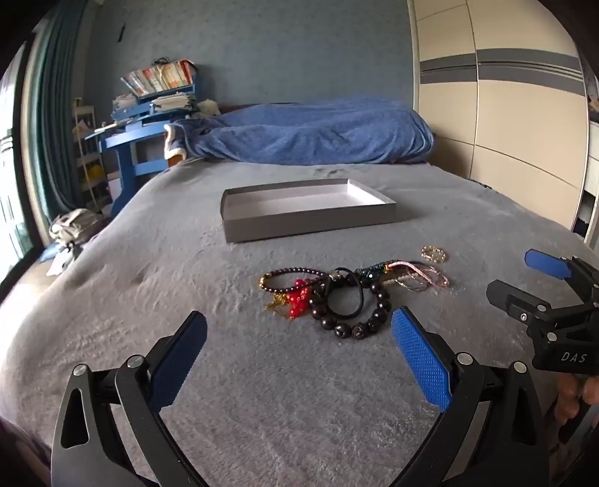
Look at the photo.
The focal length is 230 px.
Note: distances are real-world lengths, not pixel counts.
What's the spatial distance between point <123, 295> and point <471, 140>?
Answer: 191.2cm.
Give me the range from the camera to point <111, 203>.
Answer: 150.3cm.
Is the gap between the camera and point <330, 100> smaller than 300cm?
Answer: Yes.
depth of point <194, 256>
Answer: 29.5cm.
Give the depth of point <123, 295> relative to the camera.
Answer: 21.3cm.
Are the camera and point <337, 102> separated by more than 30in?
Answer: Yes.
